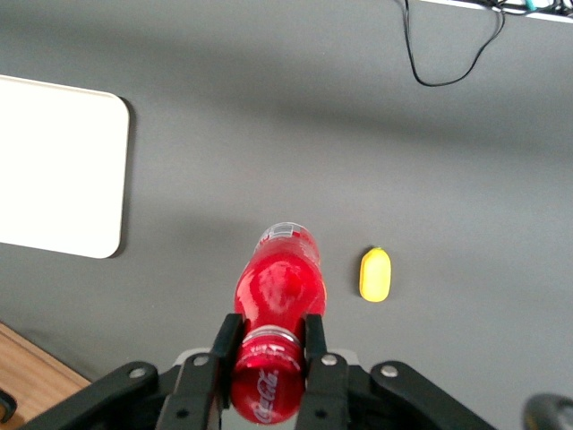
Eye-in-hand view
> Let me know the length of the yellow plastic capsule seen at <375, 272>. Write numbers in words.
eight centimetres
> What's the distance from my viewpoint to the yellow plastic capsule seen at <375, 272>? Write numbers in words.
fifty-three centimetres
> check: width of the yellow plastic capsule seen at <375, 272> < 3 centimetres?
no
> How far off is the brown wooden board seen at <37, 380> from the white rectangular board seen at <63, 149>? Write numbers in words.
thirty-eight centimetres
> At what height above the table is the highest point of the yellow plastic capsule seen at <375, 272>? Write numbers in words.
five centimetres
